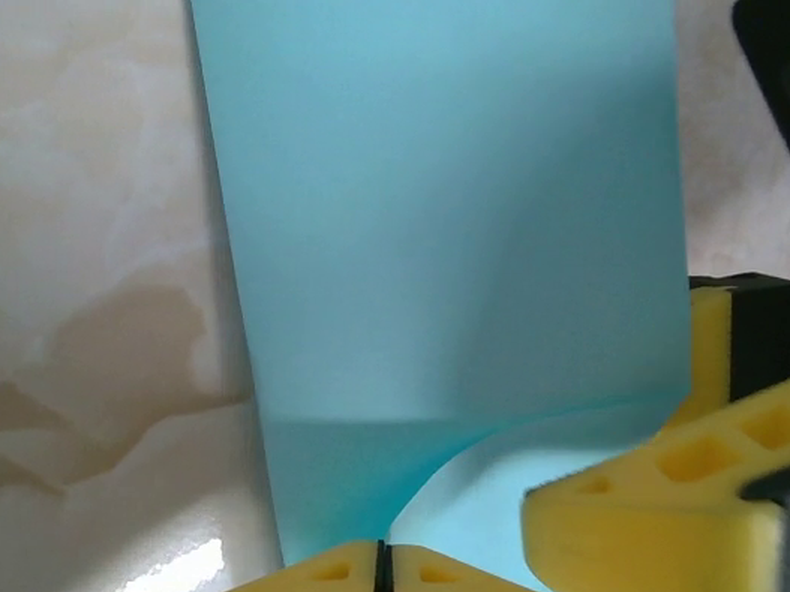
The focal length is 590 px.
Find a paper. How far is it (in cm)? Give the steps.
Pixel: (448, 165)
Edge pixels: (237, 278), (680, 209)
Size in pixels = √((680 - 237)² + (278 - 209)²) = 448 px
Real size ≈ 9.4 cm
Distance from the camera = focal length × real size / size in pixels = 590 × 9.4 / 448 = 12.4 cm
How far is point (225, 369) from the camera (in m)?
0.11
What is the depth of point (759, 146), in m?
0.23
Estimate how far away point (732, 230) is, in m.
0.23
